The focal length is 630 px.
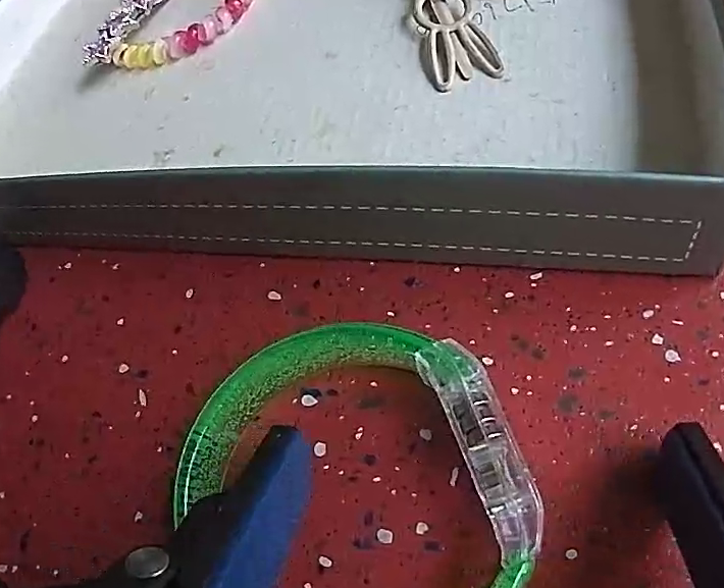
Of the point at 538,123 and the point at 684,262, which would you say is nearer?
the point at 684,262

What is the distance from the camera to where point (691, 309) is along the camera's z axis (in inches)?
5.06

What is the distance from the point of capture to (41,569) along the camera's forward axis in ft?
0.44

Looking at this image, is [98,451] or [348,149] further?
[348,149]

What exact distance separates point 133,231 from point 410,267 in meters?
0.08

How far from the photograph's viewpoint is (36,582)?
133mm

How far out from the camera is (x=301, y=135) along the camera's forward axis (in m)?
0.18

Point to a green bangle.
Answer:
[337, 341]

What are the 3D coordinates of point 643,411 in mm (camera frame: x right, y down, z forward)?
(58, 25, 121)

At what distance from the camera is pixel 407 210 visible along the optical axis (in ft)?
0.43

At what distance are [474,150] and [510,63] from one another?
0.116ft

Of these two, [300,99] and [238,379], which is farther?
[300,99]

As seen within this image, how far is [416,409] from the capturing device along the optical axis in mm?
134

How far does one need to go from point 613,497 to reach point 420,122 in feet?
0.36

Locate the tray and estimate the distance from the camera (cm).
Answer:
[296, 224], 14.4 cm

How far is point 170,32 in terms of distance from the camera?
0.22 m

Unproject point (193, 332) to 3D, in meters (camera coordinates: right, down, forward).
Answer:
(-0.043, 0.010, 0.157)

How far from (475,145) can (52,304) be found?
132mm

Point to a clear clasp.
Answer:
(489, 459)

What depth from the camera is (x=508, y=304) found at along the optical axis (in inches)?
5.52
